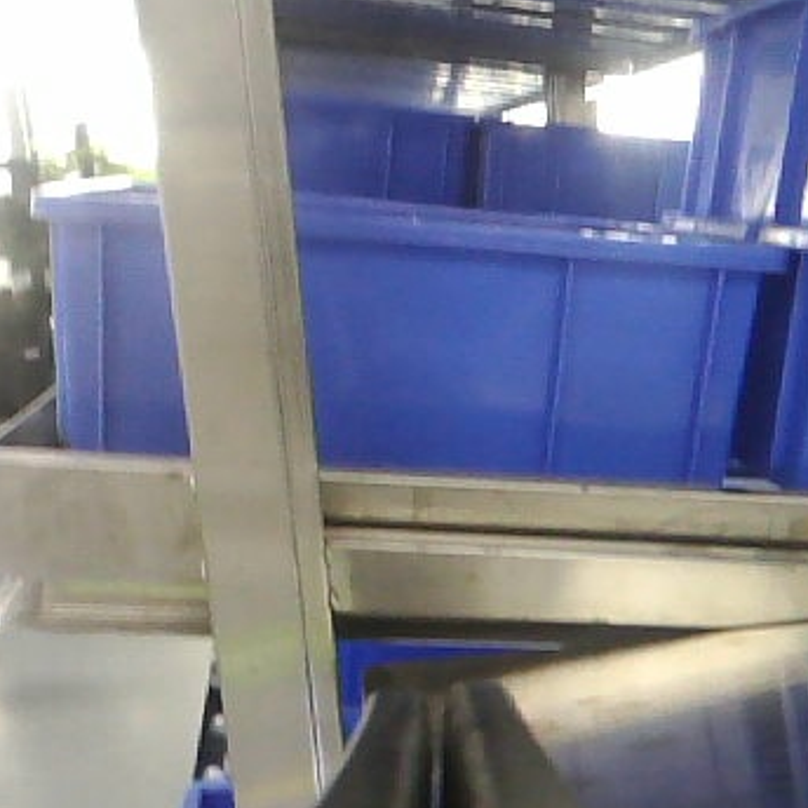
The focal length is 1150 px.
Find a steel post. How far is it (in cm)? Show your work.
Pixel: (236, 384)
Edges: (188, 424), (311, 409)
Apparent span = √((311 - 188)² + (424 - 409)²) = 124 px
True span ≈ 6.3 cm
Depth = focal length · true span / apparent span = 1150 · 6.3 / 124 = 58.4 cm
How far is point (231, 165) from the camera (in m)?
0.57
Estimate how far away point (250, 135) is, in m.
0.57
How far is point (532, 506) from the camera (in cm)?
68.0
